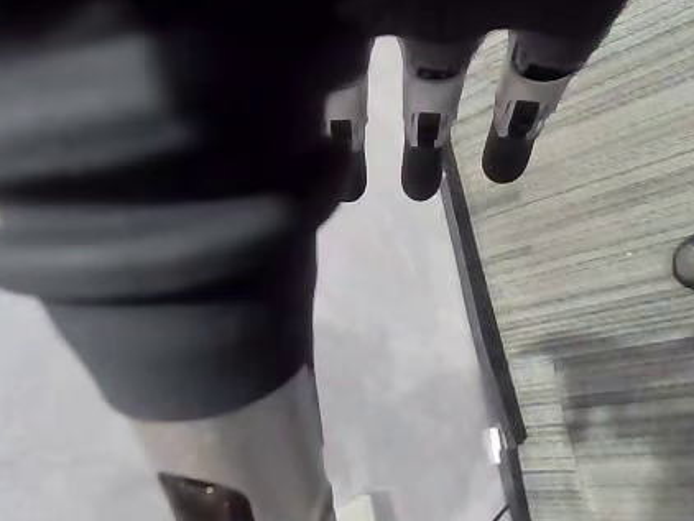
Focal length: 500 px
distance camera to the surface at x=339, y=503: 13.0 inches.
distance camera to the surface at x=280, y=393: 2.4 inches.
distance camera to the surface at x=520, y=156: 6.9 inches.
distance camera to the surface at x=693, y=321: 20.9 inches.
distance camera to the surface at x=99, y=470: 8.2 inches.
